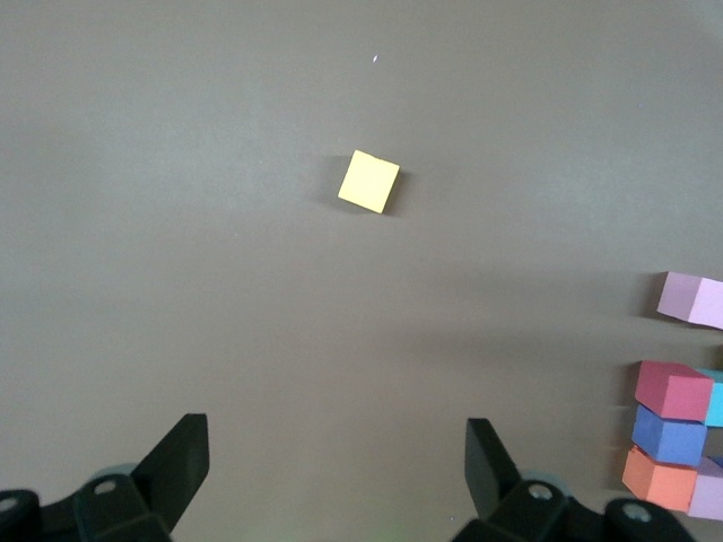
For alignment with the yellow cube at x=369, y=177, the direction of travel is right.
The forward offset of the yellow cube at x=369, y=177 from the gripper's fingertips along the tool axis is 39.9 centimetres.
